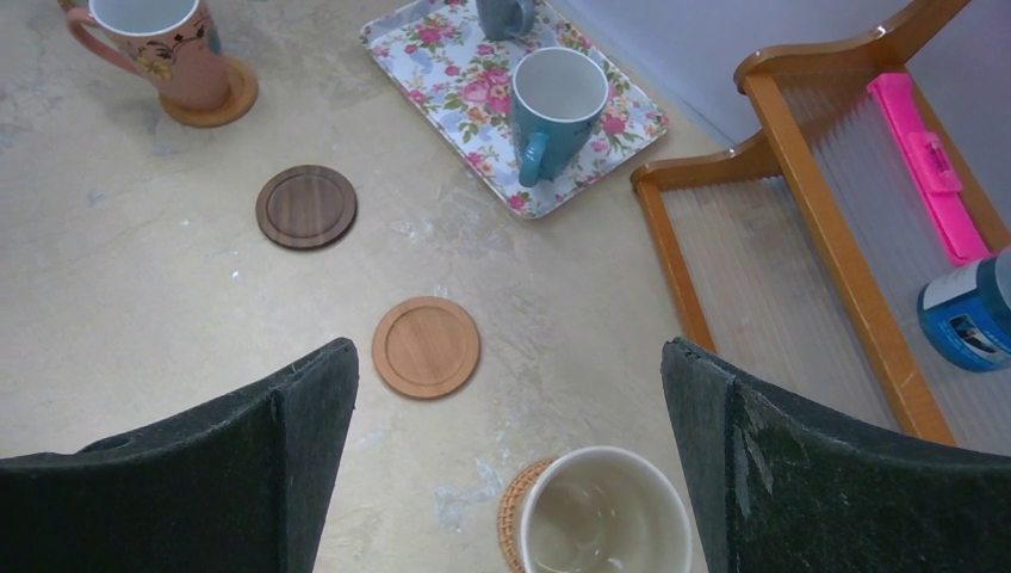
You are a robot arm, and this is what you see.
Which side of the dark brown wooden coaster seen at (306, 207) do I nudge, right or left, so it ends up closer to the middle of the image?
Left.
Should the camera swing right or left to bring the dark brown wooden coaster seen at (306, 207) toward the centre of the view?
Left.
